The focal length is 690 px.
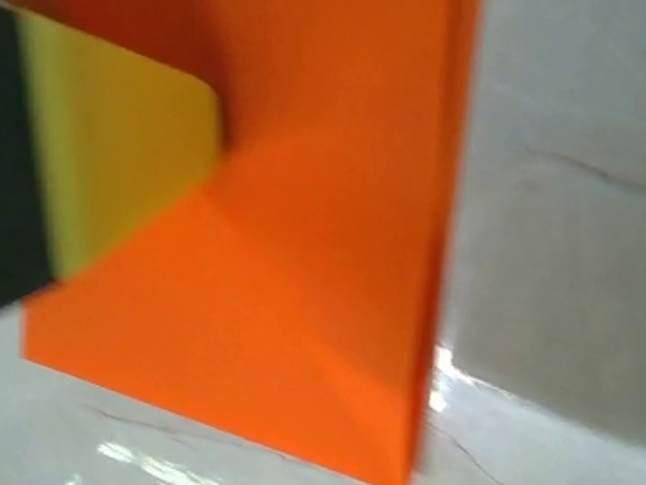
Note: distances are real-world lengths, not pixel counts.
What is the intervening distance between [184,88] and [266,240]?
3.0 cm

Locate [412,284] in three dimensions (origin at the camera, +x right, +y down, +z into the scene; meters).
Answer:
(0.015, 0.007, 0.113)

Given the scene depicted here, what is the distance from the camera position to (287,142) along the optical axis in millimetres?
117

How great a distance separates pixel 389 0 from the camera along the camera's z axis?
104 mm

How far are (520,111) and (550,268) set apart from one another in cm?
2.3

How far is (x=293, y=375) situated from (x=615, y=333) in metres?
0.057

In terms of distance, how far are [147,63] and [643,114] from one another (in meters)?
0.069

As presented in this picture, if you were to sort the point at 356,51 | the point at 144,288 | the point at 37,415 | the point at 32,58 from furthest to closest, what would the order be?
1. the point at 37,415
2. the point at 144,288
3. the point at 356,51
4. the point at 32,58

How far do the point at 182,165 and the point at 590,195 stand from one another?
62 millimetres

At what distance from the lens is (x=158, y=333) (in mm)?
144

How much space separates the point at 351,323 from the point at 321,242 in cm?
1.5

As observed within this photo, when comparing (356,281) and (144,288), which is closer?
(356,281)

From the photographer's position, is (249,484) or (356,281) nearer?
(356,281)

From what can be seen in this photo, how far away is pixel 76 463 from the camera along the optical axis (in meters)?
0.171

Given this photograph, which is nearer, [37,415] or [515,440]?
[515,440]

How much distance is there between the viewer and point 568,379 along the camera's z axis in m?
0.106

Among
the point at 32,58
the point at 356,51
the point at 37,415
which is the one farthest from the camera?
the point at 37,415

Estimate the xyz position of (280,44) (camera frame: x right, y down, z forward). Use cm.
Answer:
(-0.7, -3.2, 11.4)

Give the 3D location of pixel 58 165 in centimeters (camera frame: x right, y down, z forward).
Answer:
(-3.5, -1.0, 9.0)

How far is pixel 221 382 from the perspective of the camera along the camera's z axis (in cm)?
13.9

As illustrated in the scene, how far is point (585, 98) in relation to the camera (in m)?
0.095

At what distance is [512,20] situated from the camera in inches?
3.83

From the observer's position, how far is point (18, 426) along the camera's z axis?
17.9cm
